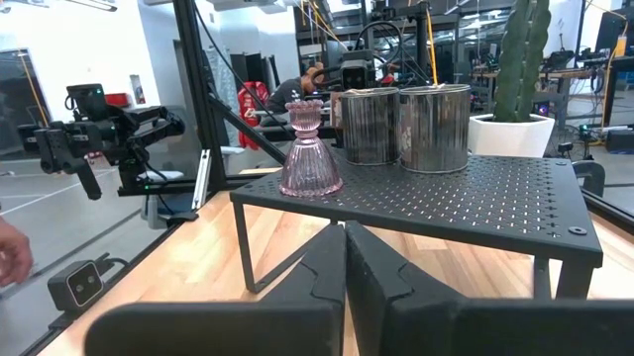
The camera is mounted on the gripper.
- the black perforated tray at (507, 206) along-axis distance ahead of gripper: 14.1 cm.
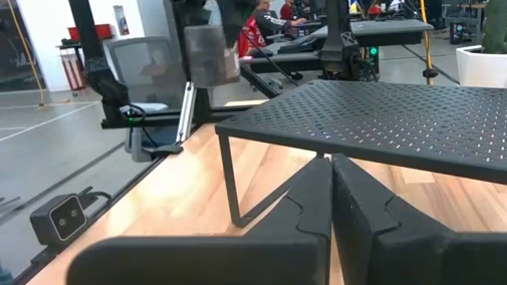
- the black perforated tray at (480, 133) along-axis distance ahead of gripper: 15.2 cm.
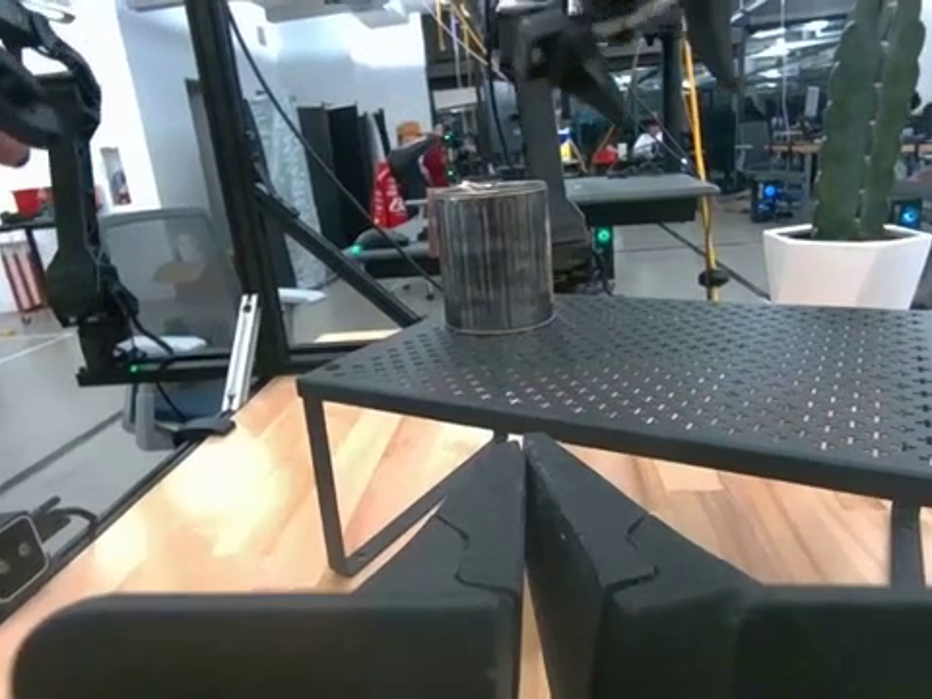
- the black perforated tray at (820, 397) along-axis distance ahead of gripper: 15.0 cm.
